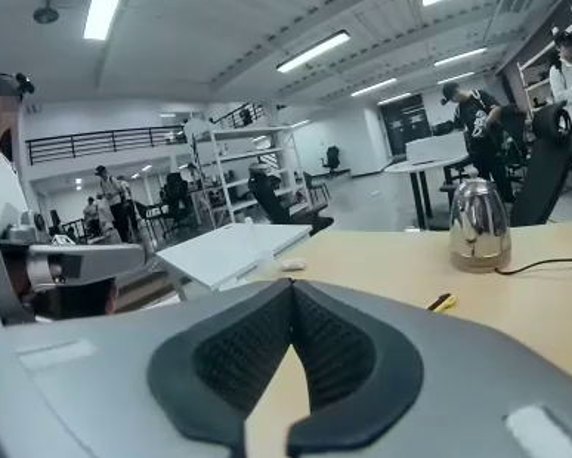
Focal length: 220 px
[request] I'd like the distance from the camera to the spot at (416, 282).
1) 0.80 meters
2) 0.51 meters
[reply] 2)
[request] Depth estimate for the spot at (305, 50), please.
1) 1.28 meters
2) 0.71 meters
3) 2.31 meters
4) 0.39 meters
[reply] 3)
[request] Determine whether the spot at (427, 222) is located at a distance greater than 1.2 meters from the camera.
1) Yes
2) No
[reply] 1)
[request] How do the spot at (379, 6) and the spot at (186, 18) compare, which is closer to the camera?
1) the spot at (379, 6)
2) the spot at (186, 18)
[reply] 2)
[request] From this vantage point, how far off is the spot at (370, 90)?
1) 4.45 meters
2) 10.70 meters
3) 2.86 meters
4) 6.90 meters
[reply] 1)
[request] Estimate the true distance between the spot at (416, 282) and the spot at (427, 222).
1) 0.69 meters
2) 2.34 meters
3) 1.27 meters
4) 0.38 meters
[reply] 2)
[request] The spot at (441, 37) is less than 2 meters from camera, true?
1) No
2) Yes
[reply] 1)
